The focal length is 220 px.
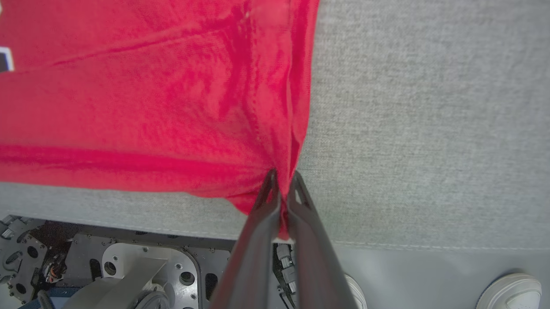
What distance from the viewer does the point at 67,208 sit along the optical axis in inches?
5.29

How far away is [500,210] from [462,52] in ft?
0.293

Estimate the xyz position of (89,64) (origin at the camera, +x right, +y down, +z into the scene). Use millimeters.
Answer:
(-91, -44, 102)

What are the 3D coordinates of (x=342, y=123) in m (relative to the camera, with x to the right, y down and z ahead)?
(0.033, -0.015, 0.106)

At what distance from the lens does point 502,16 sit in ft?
0.293

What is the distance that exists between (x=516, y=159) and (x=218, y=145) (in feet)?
0.504

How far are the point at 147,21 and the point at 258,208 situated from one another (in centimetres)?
9.5

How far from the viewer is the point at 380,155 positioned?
109mm

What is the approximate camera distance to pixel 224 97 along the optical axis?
0.101m

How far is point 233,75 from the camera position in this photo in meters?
0.099

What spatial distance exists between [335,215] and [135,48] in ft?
0.432

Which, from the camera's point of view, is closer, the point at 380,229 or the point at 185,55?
the point at 185,55

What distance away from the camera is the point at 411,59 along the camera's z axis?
3.78 inches

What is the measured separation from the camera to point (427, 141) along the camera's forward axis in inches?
4.18

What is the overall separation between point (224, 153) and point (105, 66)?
71mm

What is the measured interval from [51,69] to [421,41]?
0.180 metres

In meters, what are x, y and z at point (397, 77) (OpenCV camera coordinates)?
(0.056, -0.036, 0.098)

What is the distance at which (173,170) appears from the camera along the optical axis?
114mm

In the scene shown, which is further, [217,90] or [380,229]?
[380,229]

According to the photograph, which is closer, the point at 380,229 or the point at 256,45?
the point at 256,45

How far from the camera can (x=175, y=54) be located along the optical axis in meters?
0.099
